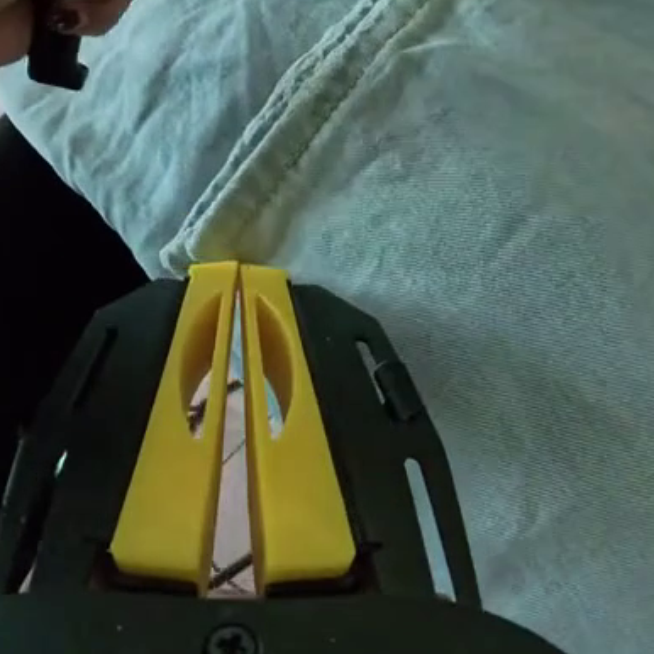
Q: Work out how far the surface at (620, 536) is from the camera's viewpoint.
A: Estimated at 17.2 cm.
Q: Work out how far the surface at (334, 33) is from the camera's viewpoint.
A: Estimated at 23.2 cm.
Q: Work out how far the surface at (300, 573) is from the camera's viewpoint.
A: Estimated at 6.4 cm.
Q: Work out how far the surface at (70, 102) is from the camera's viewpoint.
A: Estimated at 30.0 cm.
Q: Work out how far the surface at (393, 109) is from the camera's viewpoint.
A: Estimated at 22.3 cm.
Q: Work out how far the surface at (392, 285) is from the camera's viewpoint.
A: Estimated at 22.1 cm.
